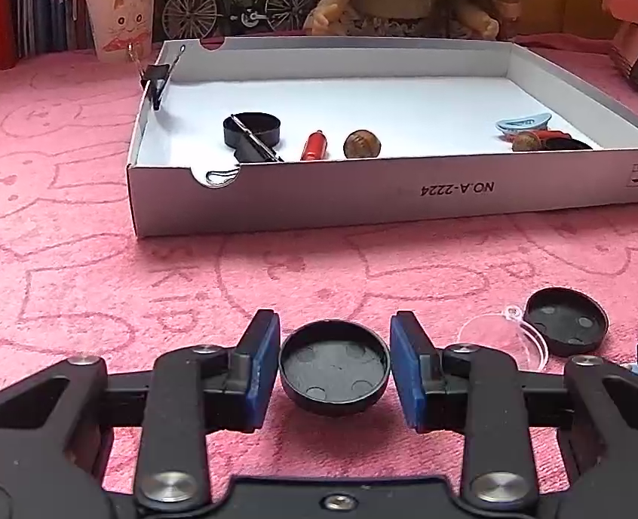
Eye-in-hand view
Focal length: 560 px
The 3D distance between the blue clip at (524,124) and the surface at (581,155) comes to 10.0 cm.
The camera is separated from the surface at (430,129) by 35.8 cm.
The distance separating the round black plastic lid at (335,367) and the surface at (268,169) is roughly 9.9 cm.
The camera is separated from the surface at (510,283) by 22.8 cm.
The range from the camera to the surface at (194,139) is 33.0 cm.
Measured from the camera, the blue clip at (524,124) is 35.2 cm away.
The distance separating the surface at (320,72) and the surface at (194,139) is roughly 15.4 cm.
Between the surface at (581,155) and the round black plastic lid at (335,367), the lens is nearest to the round black plastic lid at (335,367).
